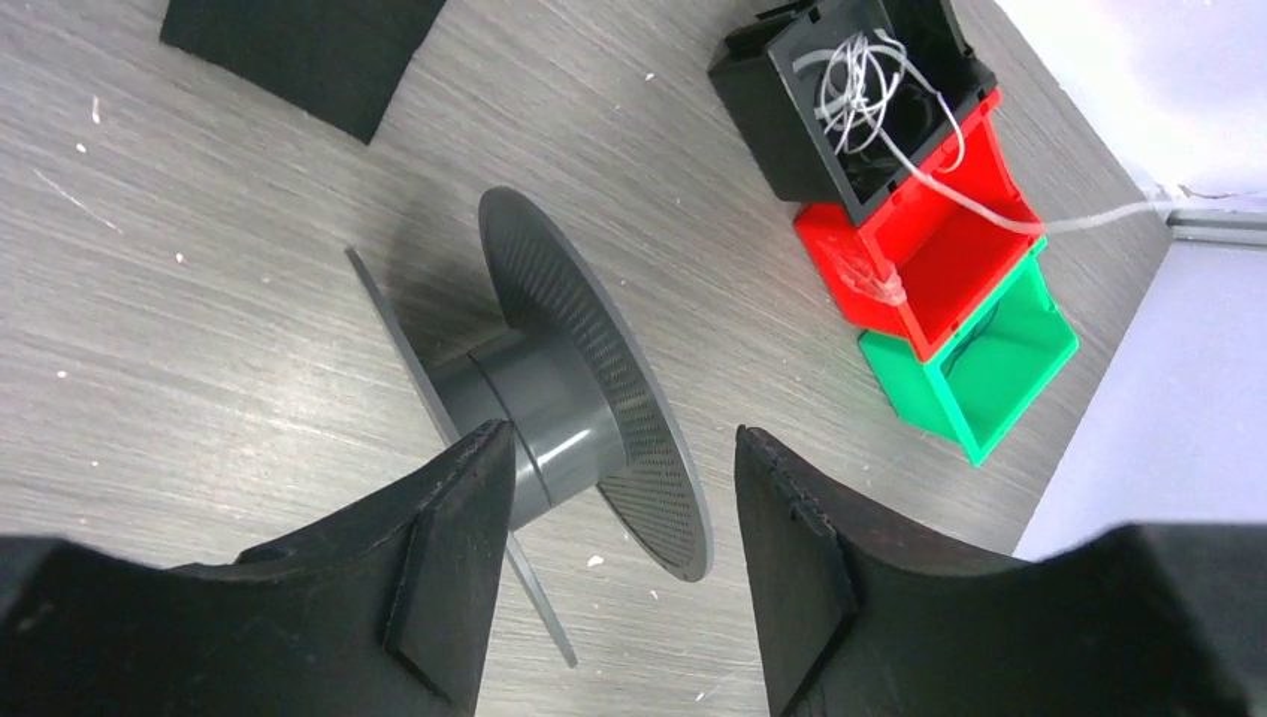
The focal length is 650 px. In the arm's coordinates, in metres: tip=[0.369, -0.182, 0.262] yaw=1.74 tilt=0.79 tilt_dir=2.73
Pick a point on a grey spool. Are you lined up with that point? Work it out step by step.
Grey spool: pixel (561, 380)
Going straight down, the gripper lands at: (412, 303)
Error right in the image ≈ 0.029 m
Error up in the image ≈ -0.014 m
Image right, in the arm's axes = (cos(yaw), sin(yaw)) = (cos(1.74), sin(1.74)) = (-0.168, 0.986)
Image up, in the arm's axes = (-sin(yaw), cos(yaw)) = (-0.986, -0.168)
Move = error right × image right + error up × image up = 0.029 × (-0.168, 0.986) + (-0.014) × (-0.986, -0.168) = (0.009, 0.031) m
Target = tip + move = (0.369, -0.182) + (0.009, 0.031) = (0.378, -0.151) m
Length of the move = √(0.009² + 0.031²) = 0.032 m
Lined up (within 0.02 m)? 0.032 ≥ 0.02, so no
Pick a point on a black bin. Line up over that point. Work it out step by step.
Black bin: pixel (767, 96)
Going straight down, the gripper lands at: (412, 303)
Error right in the image ≈ 0.194 m
Error up in the image ≈ 0.115 m
Image right, in the arm's axes = (cos(yaw), sin(yaw)) = (cos(1.74), sin(1.74)) = (-0.168, 0.986)
Image up, in the arm's axes = (-sin(yaw), cos(yaw)) = (-0.986, -0.168)
Move = error right × image right + error up × image up = 0.194 × (-0.168, 0.986) + 0.115 × (-0.986, -0.168) = (-0.146, 0.172) m
Target = tip + move = (0.369, -0.182) + (-0.146, 0.172) = (0.223, -0.010) m
Length of the move = √((-0.146)² + 0.172²) = 0.226 m
Lined up to begin with (within 0.02 m)? 0.226 ≥ 0.02, so no
